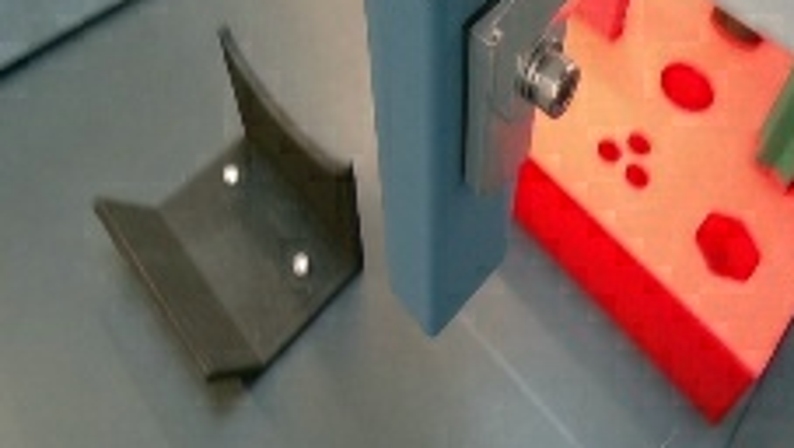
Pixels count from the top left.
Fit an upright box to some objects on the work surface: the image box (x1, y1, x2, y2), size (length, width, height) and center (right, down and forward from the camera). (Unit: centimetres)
black curved bracket: [94, 28, 364, 382]; [11.8, 10.3, 6.0]; [-9.8, 0.2, 33.1] cm

